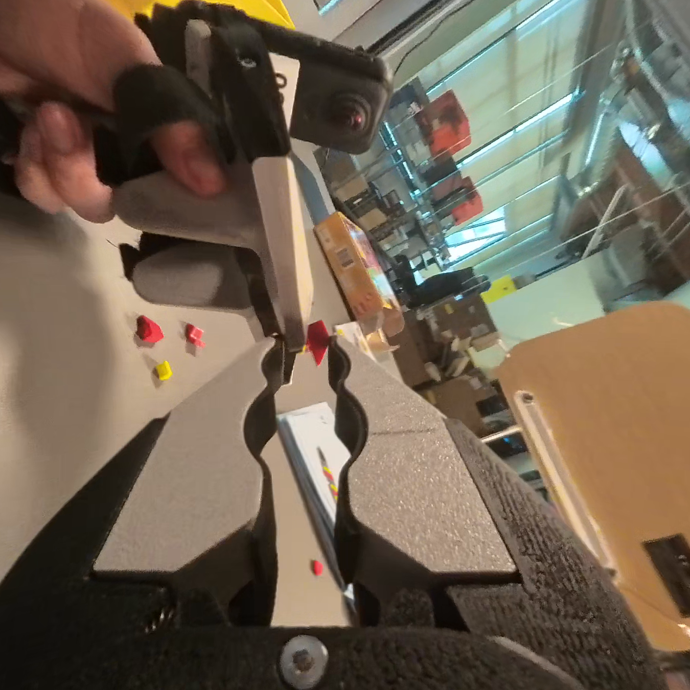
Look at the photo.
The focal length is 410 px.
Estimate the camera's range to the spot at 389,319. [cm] Roughly 72.4 cm from the viewpoint.
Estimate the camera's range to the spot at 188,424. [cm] Roughly 9.0 cm from the viewpoint.
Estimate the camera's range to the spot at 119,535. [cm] Roughly 6.4 cm from the viewpoint.
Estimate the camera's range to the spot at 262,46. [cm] Roughly 15.1 cm from the viewpoint.
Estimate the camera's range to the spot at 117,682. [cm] Roughly 4.3 cm from the viewpoint.
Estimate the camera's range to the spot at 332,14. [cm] Roughly 320.2 cm from the viewpoint.
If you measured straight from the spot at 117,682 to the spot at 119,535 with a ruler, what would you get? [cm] That's roughly 2.5 cm.
